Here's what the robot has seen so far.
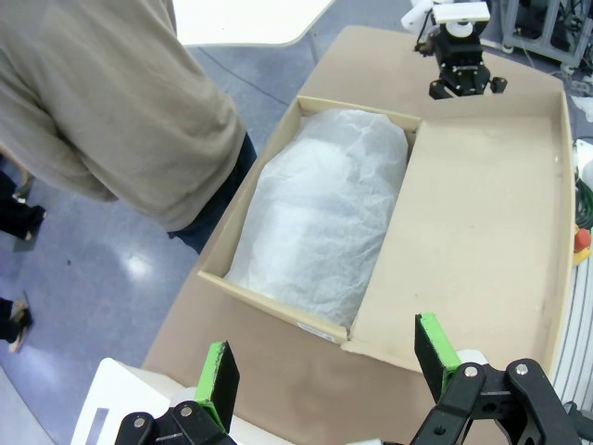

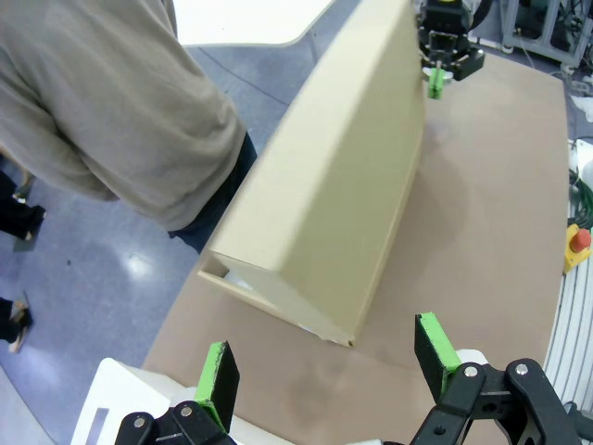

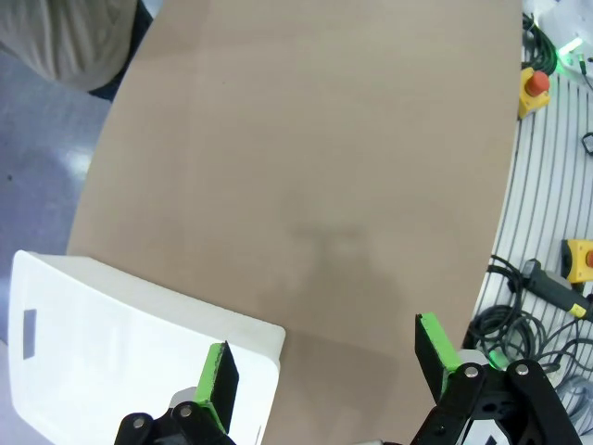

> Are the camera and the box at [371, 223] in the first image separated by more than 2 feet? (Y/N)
N
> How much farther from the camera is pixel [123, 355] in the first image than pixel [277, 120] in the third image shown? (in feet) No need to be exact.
4
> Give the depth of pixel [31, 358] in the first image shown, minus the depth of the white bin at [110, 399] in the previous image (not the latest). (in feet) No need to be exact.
4
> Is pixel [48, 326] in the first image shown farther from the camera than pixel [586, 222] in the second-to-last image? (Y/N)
Y
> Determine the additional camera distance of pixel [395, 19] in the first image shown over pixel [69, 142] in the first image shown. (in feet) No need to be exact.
5
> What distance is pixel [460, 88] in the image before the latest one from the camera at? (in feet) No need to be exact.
2
